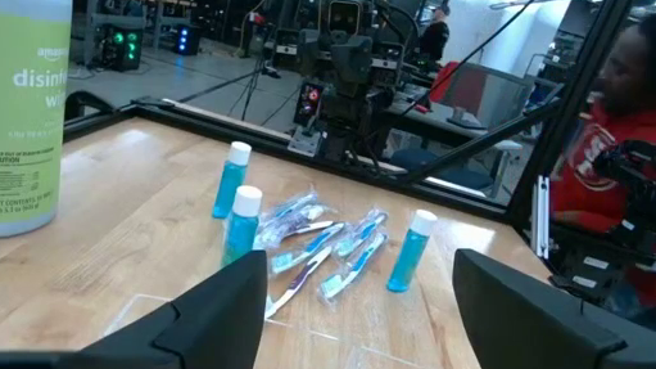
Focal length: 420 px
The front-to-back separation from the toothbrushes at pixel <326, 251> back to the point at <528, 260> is 169 millimetres.
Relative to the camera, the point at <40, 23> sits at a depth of 303 millimetres.
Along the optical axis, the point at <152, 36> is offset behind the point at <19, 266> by 4685 millimetres.
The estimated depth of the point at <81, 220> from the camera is 408 millimetres.
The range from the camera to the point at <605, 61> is 677 millimetres.
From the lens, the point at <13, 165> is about 330 millimetres away.
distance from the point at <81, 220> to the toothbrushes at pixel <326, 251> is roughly 260 millimetres
